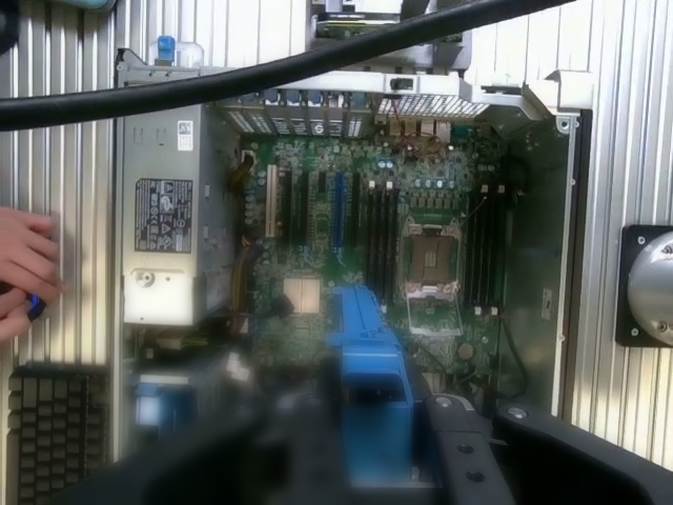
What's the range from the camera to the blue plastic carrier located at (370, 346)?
about 13.3 cm

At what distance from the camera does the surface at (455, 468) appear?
about 7.9 cm

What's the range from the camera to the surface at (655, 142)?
about 52.8 cm

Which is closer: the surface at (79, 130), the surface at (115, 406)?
the surface at (115, 406)

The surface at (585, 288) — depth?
about 54.2 cm

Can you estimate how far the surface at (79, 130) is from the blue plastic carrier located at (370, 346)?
about 55.8 cm

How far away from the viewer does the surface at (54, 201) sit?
about 53.0 cm

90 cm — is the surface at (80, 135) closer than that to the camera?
yes

